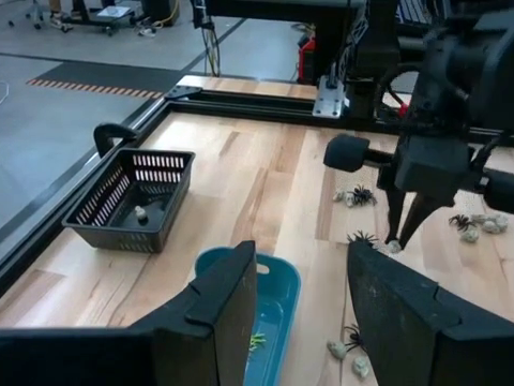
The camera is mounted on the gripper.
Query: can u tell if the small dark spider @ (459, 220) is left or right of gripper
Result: right
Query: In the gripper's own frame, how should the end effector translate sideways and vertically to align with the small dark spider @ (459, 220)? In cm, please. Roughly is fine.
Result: right: 23 / down: 13
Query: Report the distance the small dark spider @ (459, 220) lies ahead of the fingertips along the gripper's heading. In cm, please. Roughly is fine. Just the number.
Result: 32
